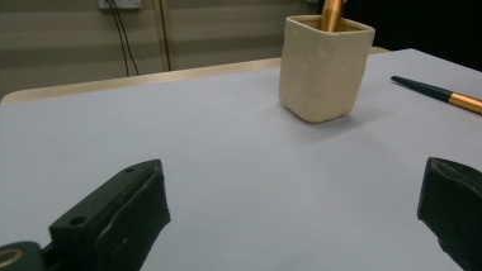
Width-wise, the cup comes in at 10 cm.
